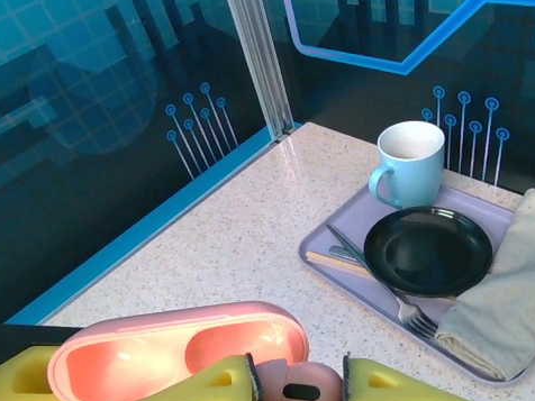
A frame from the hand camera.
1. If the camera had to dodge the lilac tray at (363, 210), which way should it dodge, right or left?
left
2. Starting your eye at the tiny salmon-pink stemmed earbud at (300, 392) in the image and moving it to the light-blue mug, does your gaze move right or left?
right
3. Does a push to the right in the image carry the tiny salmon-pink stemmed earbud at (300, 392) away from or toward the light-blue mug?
toward
